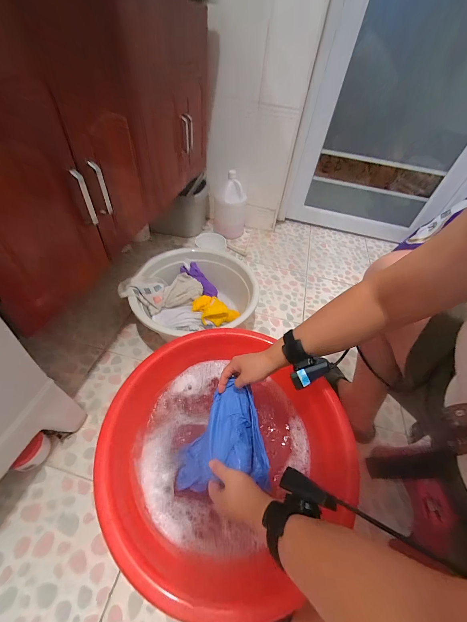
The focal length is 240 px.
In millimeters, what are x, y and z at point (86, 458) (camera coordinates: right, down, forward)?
(-341, 342, 563)

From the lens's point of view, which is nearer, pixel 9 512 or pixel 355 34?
pixel 9 512

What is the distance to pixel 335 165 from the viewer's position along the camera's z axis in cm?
104.7

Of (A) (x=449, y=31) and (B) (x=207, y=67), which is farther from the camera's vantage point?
(A) (x=449, y=31)

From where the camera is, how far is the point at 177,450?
525 millimetres

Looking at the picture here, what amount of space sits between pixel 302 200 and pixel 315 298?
0.546m

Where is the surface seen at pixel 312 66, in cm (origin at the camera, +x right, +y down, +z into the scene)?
(25.7, -80.0, 79.3)

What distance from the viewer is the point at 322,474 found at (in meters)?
0.473

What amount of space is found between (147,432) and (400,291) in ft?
1.837

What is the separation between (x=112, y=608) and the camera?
1.386ft

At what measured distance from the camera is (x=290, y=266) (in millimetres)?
1065

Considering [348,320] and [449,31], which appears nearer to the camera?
[348,320]

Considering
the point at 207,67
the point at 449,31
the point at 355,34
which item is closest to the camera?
the point at 207,67

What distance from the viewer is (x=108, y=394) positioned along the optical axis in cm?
66.0

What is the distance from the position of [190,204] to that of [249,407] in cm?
85.7

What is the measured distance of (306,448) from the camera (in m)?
0.552

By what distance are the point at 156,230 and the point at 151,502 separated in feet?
3.266

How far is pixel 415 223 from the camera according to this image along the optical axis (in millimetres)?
1136

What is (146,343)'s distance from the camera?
77.5 cm

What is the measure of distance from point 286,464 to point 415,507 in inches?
10.31

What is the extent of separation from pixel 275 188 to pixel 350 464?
106.1 centimetres

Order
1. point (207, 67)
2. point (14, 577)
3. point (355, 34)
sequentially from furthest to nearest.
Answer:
point (355, 34) → point (207, 67) → point (14, 577)

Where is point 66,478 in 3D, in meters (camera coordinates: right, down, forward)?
(-0.368, 0.370, 0.534)
